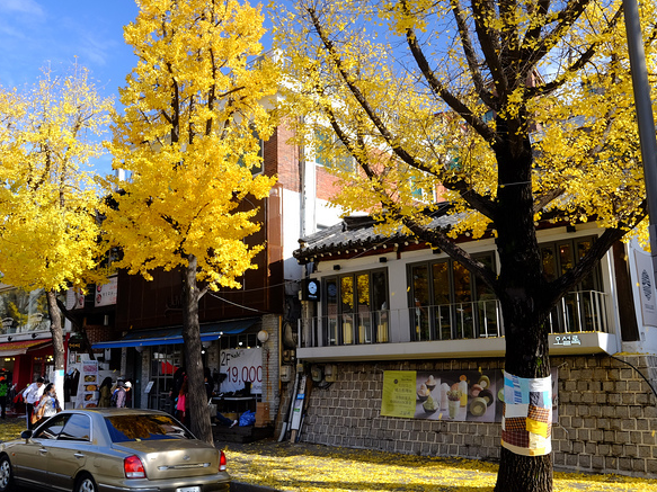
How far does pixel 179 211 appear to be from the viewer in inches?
477

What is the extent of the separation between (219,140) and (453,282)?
21.7ft

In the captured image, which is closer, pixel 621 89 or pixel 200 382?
pixel 621 89

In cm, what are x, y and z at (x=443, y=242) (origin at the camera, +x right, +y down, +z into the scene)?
(182, -5, 954)

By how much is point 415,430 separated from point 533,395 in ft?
19.5

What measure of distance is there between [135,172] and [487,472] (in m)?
9.76

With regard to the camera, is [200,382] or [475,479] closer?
[475,479]

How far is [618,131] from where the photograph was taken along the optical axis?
9.50m

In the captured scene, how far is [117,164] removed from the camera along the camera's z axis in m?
13.2

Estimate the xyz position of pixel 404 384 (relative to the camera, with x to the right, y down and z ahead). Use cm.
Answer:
(185, 342, 1470)

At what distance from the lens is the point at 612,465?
11354 mm

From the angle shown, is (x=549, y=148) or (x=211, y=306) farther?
(x=211, y=306)

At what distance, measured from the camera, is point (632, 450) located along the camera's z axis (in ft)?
36.8

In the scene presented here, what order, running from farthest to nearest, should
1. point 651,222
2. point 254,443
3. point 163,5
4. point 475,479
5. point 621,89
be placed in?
point 254,443
point 163,5
point 475,479
point 621,89
point 651,222

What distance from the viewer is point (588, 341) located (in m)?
11.6

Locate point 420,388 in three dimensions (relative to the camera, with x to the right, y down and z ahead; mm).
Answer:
(2204, 3441, 14330)

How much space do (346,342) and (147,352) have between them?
9650mm

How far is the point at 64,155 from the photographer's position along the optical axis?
58.0 feet

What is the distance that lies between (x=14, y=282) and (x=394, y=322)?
447 inches

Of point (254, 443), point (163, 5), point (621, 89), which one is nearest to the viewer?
point (621, 89)

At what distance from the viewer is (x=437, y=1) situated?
878 cm

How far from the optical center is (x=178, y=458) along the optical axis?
7613 millimetres

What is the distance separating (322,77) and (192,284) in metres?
5.42
